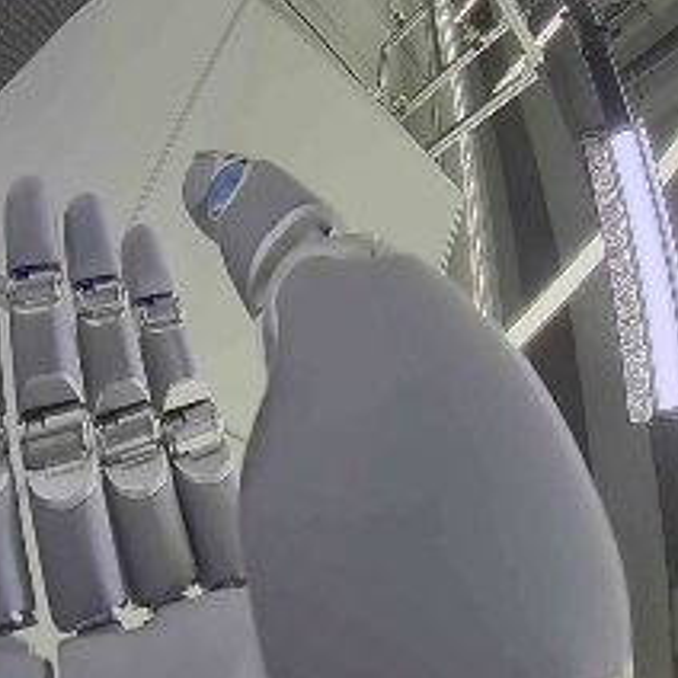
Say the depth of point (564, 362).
226.8 cm
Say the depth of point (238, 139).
107.2 cm
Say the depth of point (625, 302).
59.2 cm
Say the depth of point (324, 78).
117.9 cm
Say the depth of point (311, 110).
117.6 cm
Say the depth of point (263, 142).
111.6 cm
